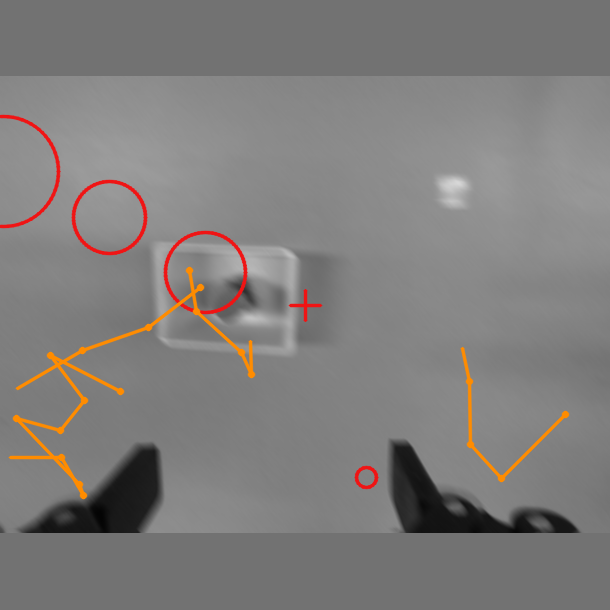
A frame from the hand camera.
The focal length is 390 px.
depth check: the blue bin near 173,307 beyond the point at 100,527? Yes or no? Yes.
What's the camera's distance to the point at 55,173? 46.0 cm.
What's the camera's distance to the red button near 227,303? 40.0 cm.
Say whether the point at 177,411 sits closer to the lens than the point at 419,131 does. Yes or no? No.
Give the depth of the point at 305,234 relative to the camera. 45.2 cm.
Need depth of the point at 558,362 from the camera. 46.1 cm.
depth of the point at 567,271 43.6 cm.
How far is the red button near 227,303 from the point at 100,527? 30.4 cm.
